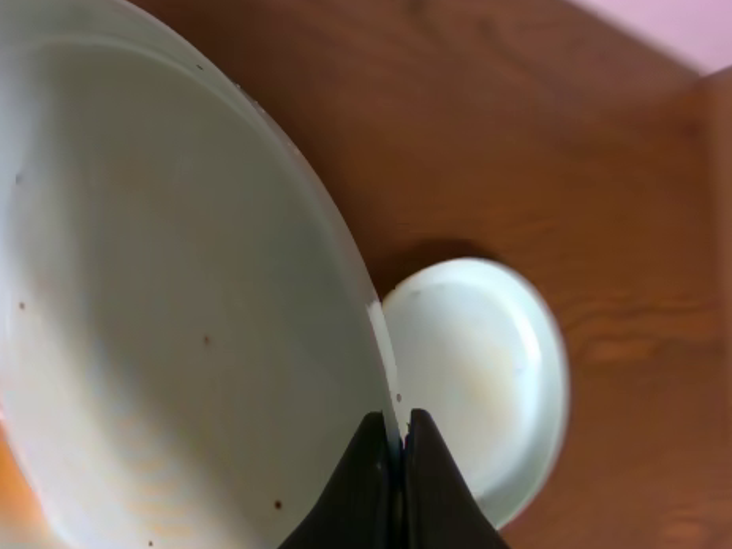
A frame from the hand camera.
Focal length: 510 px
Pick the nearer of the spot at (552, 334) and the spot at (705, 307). spot at (552, 334)
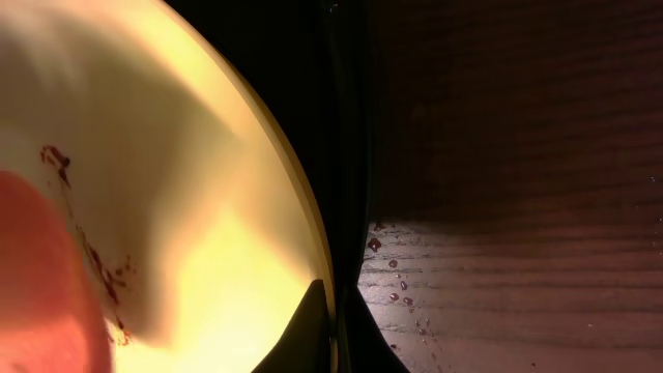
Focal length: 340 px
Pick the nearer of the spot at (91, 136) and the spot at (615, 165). spot at (615, 165)
